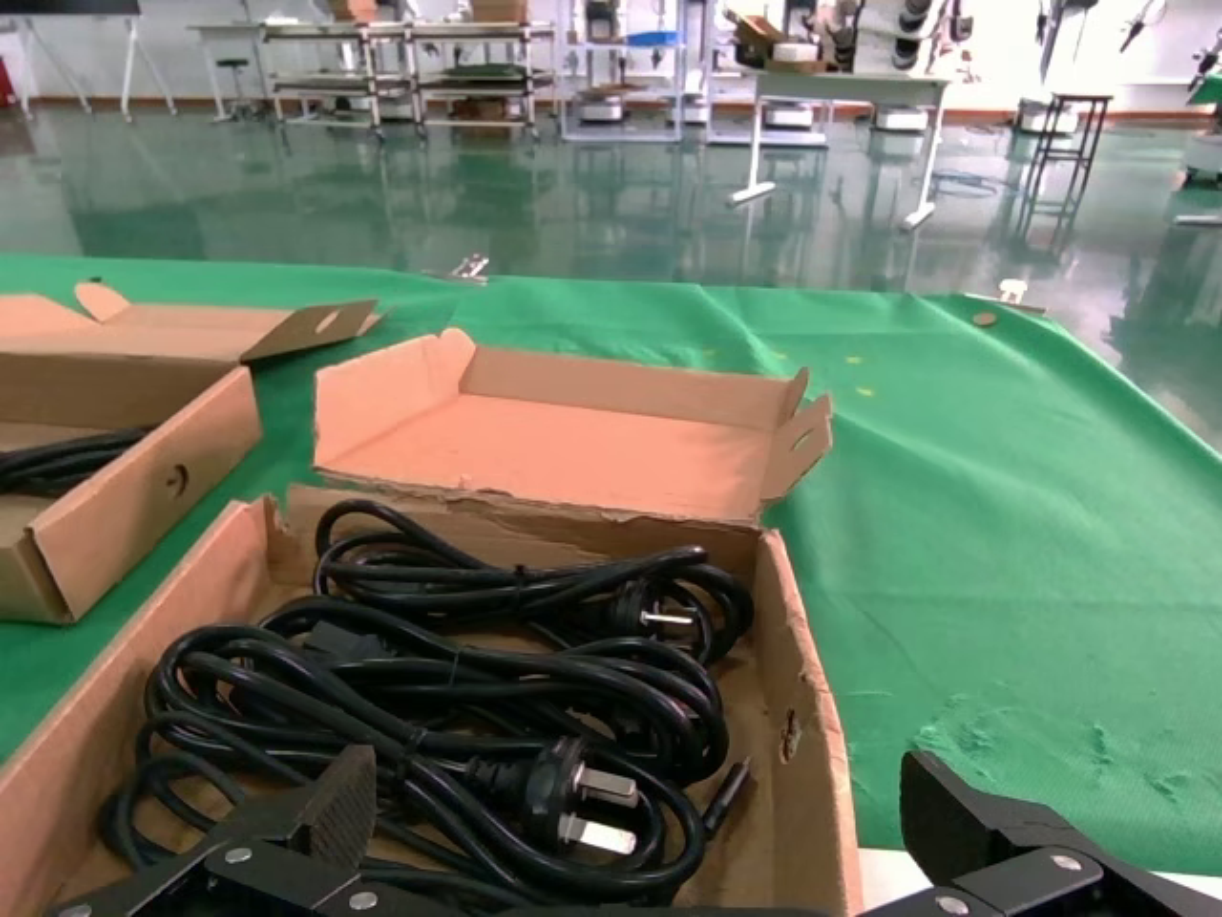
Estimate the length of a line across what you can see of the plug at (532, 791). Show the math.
Actual span ≈ 5.4 cm
Edge pixels: (473, 786), (638, 800)
Span in pixels = √((638 - 473)² + (800 - 786)²) = 166 px
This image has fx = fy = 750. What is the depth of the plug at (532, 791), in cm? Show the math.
Distance = focal length · actual span / span in pixels = 750 · 5.4 / 166 = 24.4 cm
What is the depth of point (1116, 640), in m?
0.323
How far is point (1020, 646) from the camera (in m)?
0.322
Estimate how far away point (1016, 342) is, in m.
0.587
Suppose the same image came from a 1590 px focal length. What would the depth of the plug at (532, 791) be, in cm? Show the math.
Distance = focal length · actual span / span in pixels = 1590 · 5.4 / 166 = 51.7 cm
